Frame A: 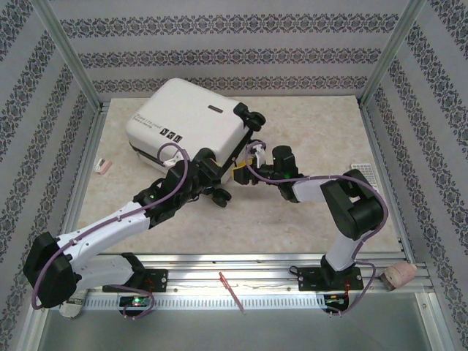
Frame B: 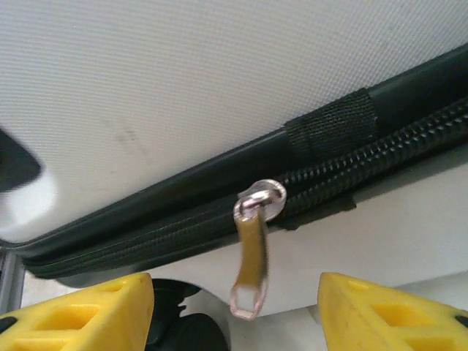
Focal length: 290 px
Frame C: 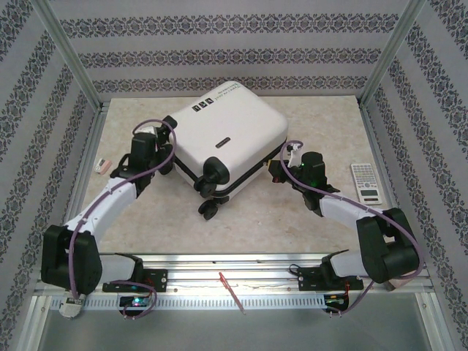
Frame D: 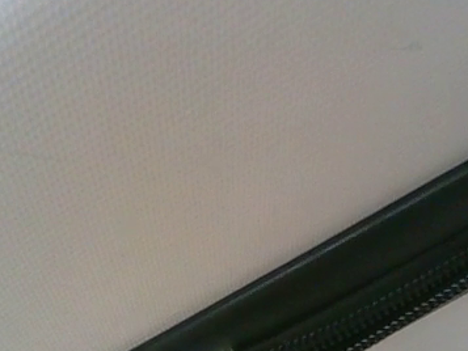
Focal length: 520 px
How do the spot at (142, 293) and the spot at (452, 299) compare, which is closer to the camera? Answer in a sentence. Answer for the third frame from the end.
Pretty sure it's the spot at (142, 293).

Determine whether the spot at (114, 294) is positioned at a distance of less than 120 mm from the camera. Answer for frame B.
yes

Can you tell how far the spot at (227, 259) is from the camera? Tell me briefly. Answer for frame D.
Maybe 98 mm.

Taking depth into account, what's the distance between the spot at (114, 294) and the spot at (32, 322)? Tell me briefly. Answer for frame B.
Just about 18 mm.

